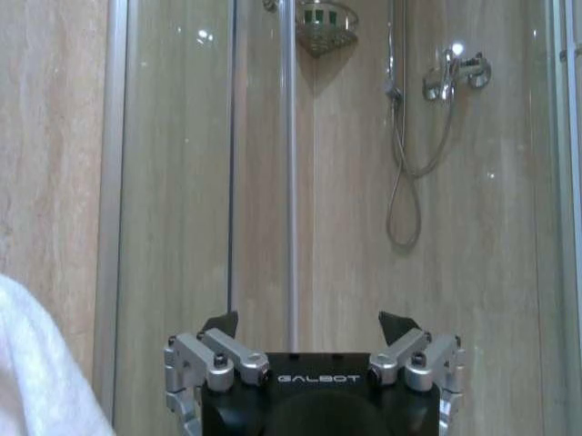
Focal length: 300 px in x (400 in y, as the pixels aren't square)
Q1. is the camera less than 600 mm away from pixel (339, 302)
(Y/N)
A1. N

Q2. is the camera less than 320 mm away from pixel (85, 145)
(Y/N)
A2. N

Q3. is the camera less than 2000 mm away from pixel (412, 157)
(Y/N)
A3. Y

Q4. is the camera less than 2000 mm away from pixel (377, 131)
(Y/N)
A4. Y

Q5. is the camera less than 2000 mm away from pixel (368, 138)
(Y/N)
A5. Y

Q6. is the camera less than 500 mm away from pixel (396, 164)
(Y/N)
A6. N

